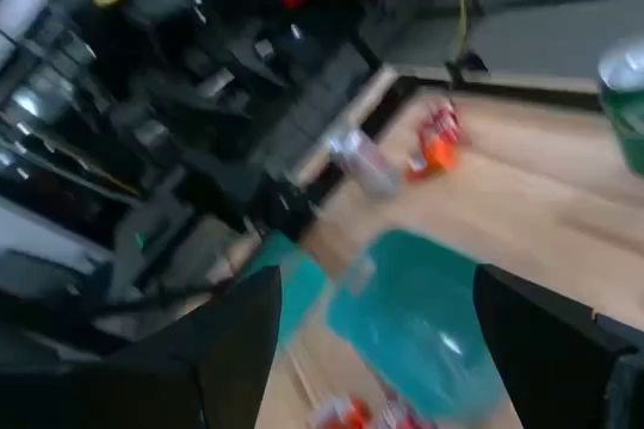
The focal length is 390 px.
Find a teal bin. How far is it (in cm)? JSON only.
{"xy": [401, 308], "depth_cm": 48.5}
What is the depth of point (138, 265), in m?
1.11
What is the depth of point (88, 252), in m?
3.20
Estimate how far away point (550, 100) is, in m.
0.50
